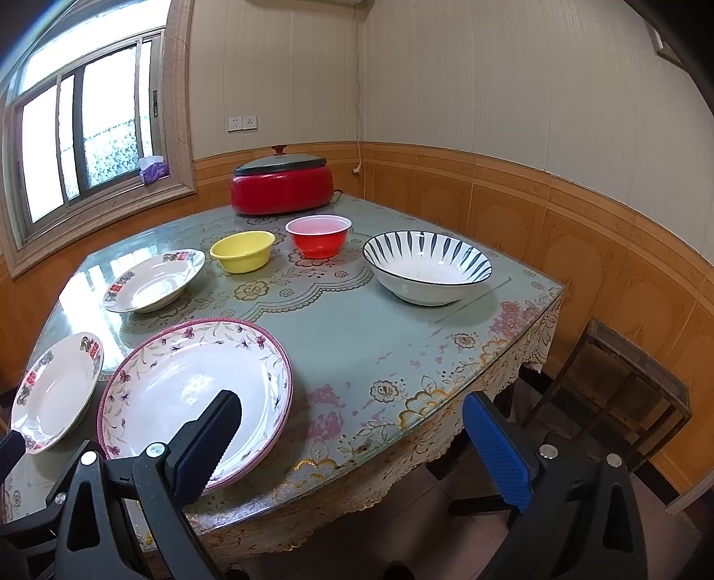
real distance the point at <520, 148> to the point at <179, 112> = 163.8 cm
closer one (the point at <520, 148>, the point at <326, 453>) = the point at <326, 453>
true distance the point at <323, 445> to the point at <371, 533> = 80.6 cm
the point at <323, 445> depth value = 20.0 cm
lens-to-point at <450, 107> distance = 101.1 cm
distance from camera to the point at <371, 533> = 68.8 cm
the point at <351, 462> z distance from camera = 18.7 cm
